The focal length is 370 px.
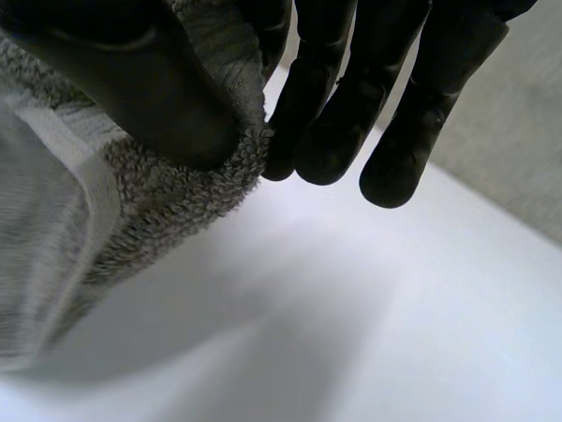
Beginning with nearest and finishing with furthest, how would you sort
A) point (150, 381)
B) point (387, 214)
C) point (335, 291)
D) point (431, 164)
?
1. point (150, 381)
2. point (335, 291)
3. point (387, 214)
4. point (431, 164)

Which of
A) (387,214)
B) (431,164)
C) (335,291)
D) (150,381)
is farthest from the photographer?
(431,164)

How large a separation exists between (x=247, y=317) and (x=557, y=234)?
50.7 centimetres

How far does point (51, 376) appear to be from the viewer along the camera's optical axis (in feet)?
0.680

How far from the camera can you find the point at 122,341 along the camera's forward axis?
0.232 metres

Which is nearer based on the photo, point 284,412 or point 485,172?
point 284,412

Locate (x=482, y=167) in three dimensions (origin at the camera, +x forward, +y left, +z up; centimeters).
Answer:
(57.0, -31.1, 6.7)

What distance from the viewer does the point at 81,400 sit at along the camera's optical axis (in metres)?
0.205

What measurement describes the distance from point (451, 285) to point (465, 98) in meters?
0.317

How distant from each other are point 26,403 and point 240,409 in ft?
0.390

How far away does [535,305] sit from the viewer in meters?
0.401

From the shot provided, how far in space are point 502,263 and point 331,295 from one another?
0.265 m

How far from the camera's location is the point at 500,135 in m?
0.545

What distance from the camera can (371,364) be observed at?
0.923 feet

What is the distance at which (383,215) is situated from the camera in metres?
0.438

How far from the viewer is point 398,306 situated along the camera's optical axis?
333 mm

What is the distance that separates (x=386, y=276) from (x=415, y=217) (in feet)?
0.438

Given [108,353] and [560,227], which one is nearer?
[108,353]

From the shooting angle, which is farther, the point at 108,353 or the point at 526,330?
the point at 526,330

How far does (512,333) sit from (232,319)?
0.888 feet

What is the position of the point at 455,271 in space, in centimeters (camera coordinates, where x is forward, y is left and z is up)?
(40.5, -19.1, -6.6)

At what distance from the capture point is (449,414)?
27.2 cm

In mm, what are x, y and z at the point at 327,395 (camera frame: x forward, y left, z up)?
(254, -32, -127)
